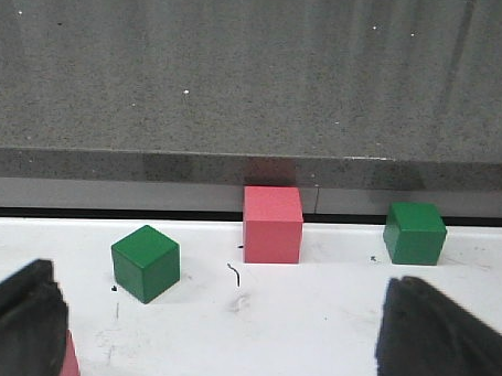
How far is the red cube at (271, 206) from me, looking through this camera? 56.4 centimetres
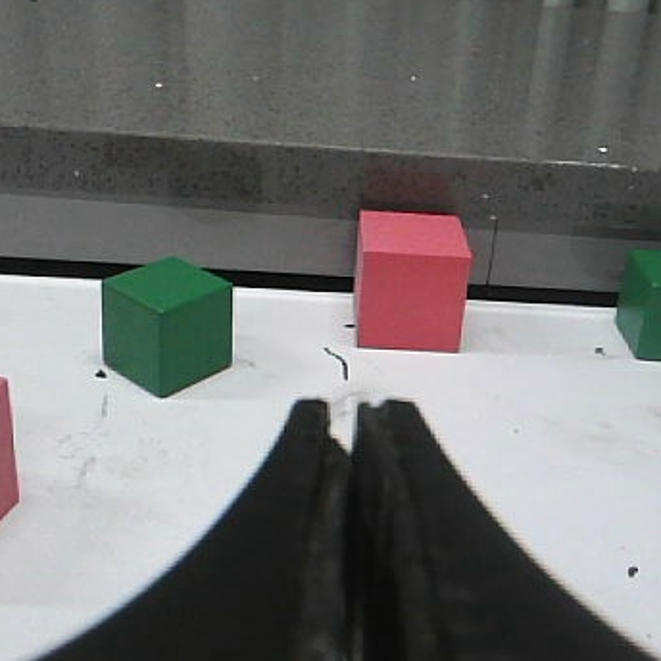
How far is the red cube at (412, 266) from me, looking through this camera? 50.6 centimetres
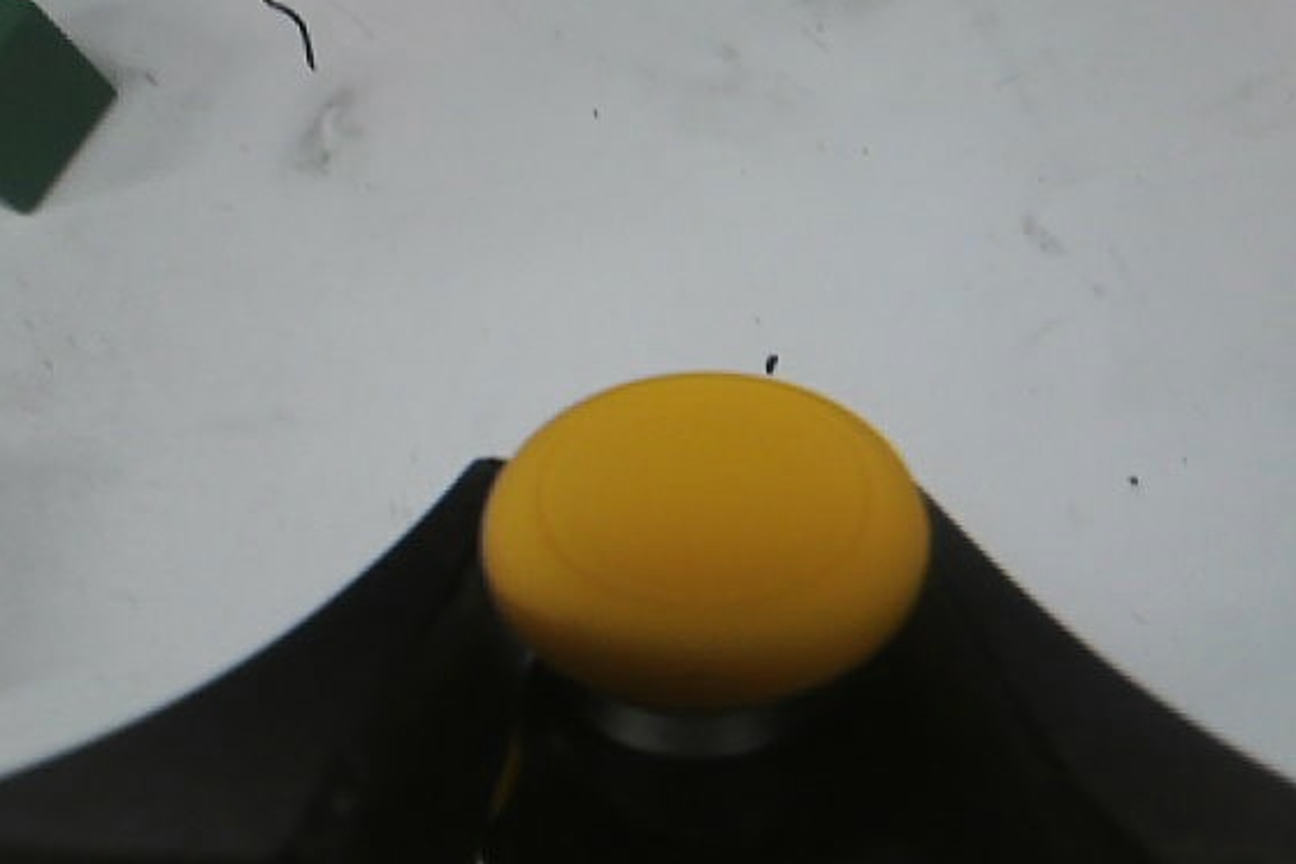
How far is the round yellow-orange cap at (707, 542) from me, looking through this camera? 9.4 centimetres
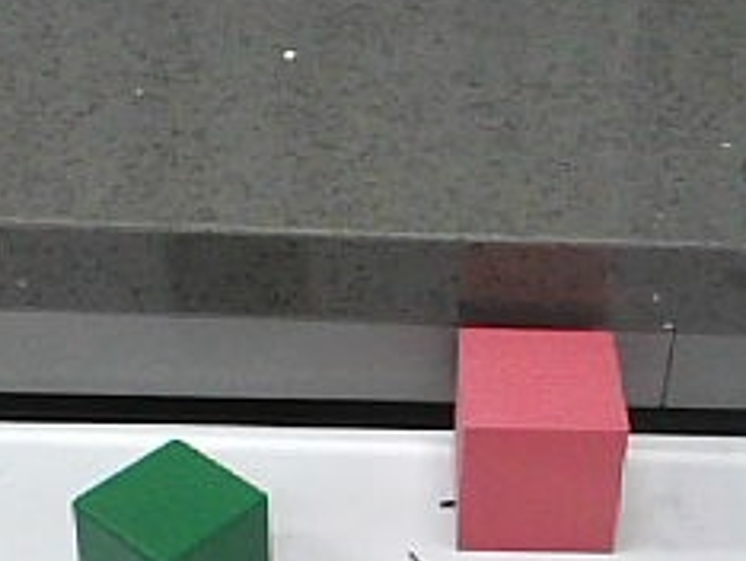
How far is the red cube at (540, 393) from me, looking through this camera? 56.2 centimetres
